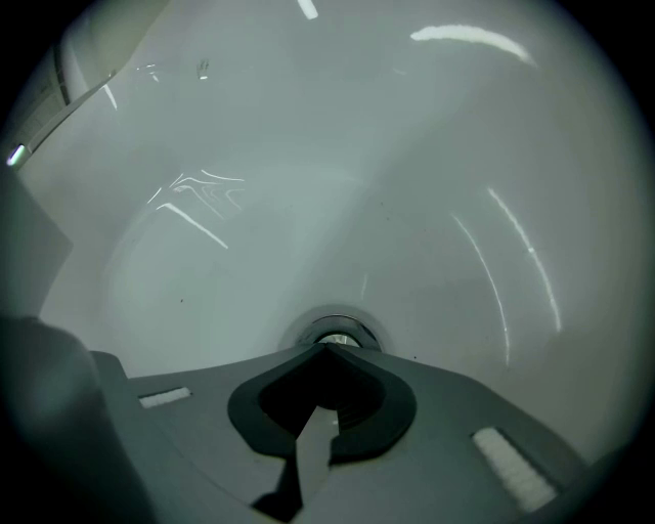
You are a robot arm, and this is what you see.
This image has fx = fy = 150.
(1) how far away is point (302,122) from the camera in this shot
Solution: 15.5 centimeters
